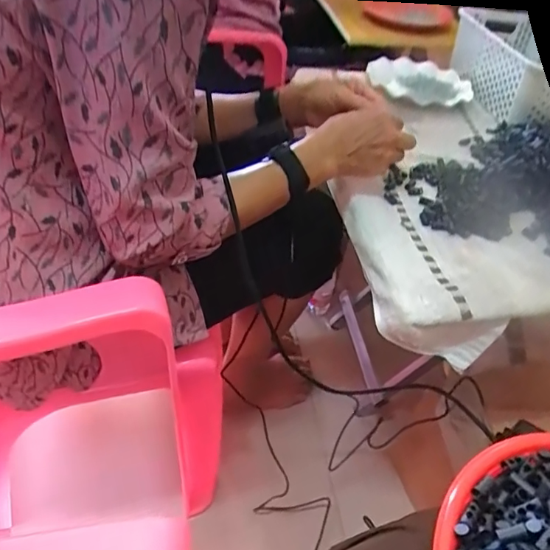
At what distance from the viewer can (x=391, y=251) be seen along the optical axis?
0.559 m

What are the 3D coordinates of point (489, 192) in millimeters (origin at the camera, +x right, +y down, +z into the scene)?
(279, -107, 654)

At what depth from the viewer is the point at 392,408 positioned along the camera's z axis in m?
0.929

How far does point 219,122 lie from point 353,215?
0.699 ft

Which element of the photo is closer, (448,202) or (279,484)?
(448,202)

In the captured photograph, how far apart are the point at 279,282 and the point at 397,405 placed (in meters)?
0.413

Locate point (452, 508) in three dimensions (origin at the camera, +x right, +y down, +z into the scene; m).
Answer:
(0.115, 0.151, 0.326)

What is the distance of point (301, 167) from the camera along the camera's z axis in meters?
0.554

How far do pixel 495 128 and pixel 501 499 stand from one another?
64.2 centimetres

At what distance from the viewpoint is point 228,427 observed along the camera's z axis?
91.5 centimetres

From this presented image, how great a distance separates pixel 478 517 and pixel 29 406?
464 mm

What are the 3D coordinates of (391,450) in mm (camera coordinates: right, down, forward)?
(211, 317, 908)

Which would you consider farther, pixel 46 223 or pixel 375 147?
pixel 375 147

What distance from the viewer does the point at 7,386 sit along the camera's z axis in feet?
1.713

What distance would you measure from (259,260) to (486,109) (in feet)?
1.666

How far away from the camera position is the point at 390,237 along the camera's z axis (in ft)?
1.881

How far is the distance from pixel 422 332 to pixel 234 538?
21.34 inches

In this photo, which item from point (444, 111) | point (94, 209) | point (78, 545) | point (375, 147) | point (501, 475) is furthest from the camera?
point (444, 111)

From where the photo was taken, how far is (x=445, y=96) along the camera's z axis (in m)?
0.863

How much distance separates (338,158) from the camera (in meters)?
0.565

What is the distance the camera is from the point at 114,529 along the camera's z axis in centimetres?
31.8

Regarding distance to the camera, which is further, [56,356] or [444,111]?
[444,111]

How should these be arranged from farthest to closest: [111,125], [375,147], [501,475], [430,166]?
1. [430,166]
2. [375,147]
3. [111,125]
4. [501,475]
